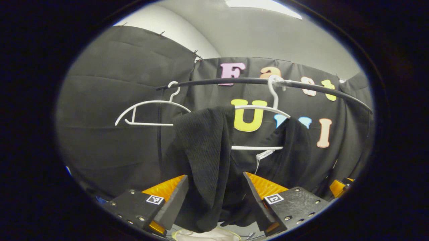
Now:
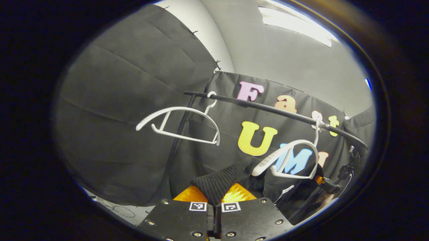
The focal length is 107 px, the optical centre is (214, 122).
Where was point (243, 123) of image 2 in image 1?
[232, 101]
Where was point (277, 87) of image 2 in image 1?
[258, 61]
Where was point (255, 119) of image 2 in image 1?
[242, 96]
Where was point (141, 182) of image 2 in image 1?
[153, 177]
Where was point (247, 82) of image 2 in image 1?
[227, 63]
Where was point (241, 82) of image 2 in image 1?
[222, 64]
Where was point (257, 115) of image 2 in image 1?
[244, 91]
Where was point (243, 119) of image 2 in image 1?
[232, 98]
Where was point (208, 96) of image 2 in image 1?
[169, 86]
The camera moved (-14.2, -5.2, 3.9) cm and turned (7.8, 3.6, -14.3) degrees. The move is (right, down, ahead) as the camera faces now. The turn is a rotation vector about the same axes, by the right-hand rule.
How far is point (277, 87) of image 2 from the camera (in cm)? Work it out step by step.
Match in image 1: (258, 61)
Lens distortion: too large to triangulate
Estimated depth ≈ 109.9 cm
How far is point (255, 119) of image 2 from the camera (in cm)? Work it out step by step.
Match in image 1: (242, 96)
Lens distortion: too large to triangulate
Estimated depth ≈ 101.8 cm
